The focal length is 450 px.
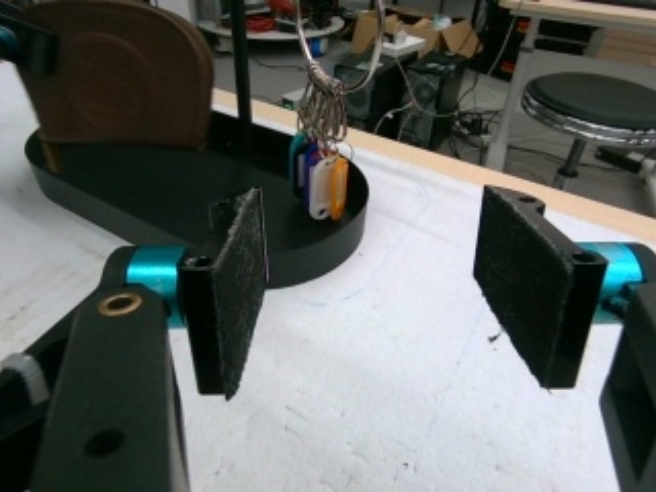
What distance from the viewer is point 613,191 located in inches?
65.09

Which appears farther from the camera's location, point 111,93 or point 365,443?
point 111,93

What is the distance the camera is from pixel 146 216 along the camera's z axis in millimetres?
337

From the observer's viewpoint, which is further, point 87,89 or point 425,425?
point 87,89

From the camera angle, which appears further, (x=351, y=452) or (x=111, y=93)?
(x=111, y=93)

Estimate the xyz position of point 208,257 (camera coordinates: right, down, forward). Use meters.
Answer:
(-0.021, 0.002, 0.081)

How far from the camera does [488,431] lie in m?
0.213

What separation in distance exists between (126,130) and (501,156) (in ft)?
5.359

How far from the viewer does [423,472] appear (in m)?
0.197

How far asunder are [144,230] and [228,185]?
0.330 feet

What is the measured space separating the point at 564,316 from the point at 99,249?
0.990 ft

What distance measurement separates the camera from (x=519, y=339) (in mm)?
94

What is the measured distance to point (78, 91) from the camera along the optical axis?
10.76 inches

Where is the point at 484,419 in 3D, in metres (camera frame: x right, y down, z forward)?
(0.077, 0.085, 0.217)

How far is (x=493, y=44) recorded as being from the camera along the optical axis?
8.560 feet

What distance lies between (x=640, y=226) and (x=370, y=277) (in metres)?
0.242

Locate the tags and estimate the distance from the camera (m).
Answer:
[322, 185], 0.311 m

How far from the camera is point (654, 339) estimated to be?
6.4 centimetres
